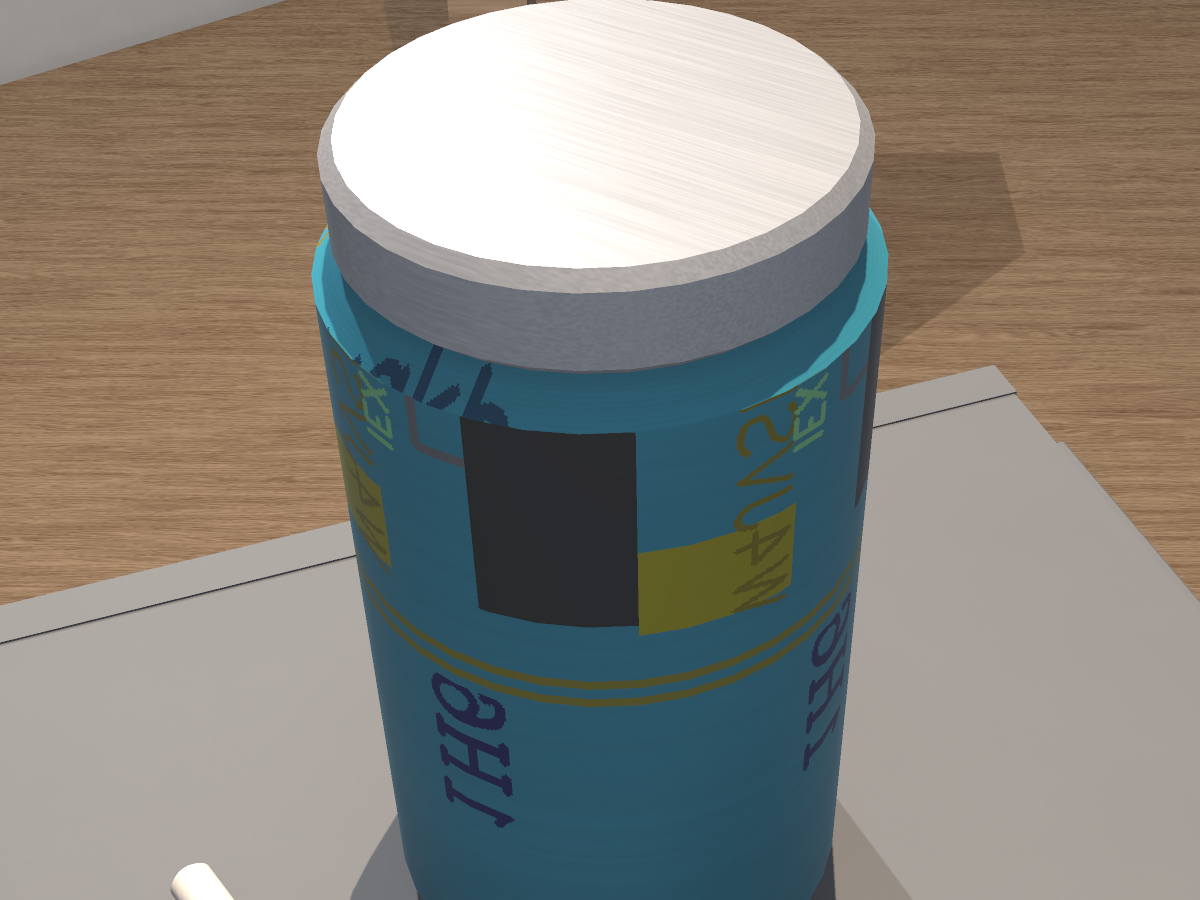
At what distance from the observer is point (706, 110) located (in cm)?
22.2

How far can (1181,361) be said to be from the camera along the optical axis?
2.541 m

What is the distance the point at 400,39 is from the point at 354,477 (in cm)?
324.3

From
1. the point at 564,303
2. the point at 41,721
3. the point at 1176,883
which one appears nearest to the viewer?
the point at 564,303

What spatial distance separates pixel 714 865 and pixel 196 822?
105 millimetres

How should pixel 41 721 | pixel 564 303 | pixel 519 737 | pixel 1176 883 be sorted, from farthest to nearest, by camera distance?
pixel 41 721 > pixel 1176 883 > pixel 519 737 > pixel 564 303

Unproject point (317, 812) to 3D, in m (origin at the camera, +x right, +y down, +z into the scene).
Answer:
(-0.052, 0.066, 0.319)

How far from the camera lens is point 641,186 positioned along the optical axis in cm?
20.9

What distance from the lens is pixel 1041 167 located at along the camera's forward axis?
295.2 cm

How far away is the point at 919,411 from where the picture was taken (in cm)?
40.1

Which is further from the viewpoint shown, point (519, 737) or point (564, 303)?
point (519, 737)

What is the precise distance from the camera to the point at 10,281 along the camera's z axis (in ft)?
9.100

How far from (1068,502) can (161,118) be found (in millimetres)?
2980

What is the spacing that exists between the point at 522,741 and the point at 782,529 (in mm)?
50

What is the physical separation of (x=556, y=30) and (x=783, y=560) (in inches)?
3.10

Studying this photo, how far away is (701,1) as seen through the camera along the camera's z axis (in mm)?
3451

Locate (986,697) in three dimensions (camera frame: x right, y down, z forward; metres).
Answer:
(0.074, 0.048, 0.336)

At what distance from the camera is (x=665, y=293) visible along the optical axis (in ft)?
0.647

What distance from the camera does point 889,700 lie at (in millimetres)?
336

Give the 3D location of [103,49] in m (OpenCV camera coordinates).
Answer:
(-0.948, -0.764, 3.342)

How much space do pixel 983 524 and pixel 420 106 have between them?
191 mm

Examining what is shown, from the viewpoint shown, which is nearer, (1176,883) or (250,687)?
(1176,883)
